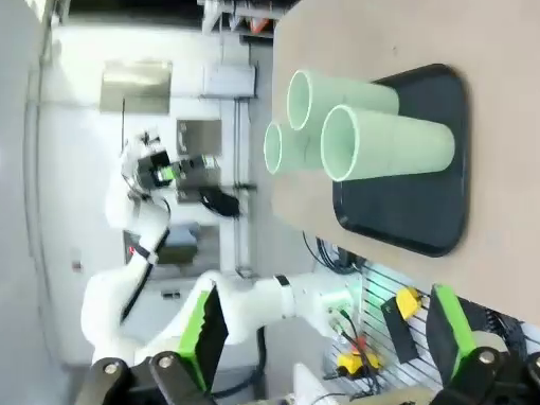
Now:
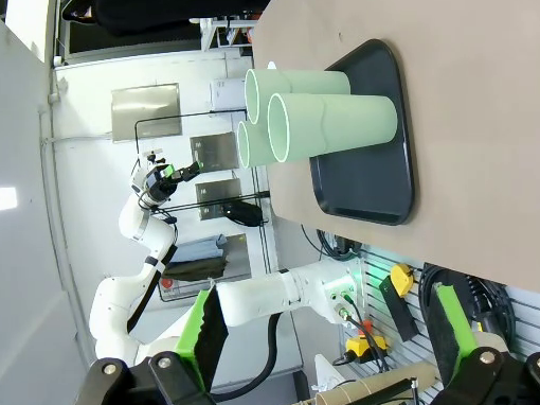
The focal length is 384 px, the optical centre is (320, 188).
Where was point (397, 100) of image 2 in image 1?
[458, 131]
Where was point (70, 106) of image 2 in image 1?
[61, 70]
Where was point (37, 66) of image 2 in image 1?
[34, 24]
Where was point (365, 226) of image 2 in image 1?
[392, 250]
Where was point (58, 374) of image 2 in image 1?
[16, 345]
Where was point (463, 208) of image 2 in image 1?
[517, 252]
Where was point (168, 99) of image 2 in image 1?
[161, 77]
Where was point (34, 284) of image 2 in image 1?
[2, 249]
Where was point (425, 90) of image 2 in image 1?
[494, 128]
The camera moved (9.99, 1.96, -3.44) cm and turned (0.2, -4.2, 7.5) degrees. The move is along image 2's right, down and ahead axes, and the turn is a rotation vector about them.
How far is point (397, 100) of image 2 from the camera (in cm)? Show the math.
In image 1: (458, 131)
Lens distortion: too large to triangulate
Depth by eye ≈ 47.9 cm
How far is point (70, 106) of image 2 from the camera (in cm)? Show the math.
In image 1: (61, 70)
Lens distortion: too large to triangulate
Depth by eye ≈ 359.5 cm
